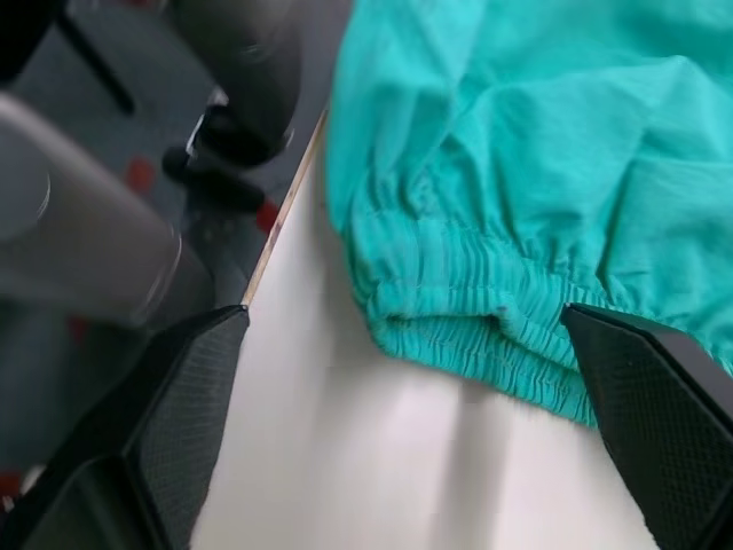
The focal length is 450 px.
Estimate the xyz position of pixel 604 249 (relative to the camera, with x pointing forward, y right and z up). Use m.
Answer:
(0.124, 0.068, 0.007)

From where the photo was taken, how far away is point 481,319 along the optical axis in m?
0.114

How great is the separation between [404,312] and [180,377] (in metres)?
0.052

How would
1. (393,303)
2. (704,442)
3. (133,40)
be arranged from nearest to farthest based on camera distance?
1. (704,442)
2. (393,303)
3. (133,40)

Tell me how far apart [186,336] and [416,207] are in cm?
6.3

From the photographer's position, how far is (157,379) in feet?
0.219

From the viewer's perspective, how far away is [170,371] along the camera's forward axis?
6.8cm

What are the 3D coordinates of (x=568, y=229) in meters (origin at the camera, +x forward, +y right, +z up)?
(0.120, 0.056, 0.012)

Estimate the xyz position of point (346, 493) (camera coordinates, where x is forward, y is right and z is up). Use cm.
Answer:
(11.1, -0.3, -5.4)

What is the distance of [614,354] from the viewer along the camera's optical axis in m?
0.082

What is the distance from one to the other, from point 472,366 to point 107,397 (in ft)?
0.280

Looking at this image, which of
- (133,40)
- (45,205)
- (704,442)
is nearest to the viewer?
(704,442)

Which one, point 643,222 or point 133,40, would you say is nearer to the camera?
point 643,222

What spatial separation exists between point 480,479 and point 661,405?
0.064m

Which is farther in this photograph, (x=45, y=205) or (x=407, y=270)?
(x=45, y=205)

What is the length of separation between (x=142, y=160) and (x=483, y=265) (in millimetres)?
820

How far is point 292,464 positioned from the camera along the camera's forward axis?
10.9cm

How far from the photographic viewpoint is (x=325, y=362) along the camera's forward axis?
11.5 cm

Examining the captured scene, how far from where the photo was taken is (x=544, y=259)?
0.121 metres

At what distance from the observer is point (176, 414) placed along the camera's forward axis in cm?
6.8

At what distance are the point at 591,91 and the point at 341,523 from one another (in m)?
0.137

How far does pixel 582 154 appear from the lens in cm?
12.4

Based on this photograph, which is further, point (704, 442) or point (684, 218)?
point (684, 218)
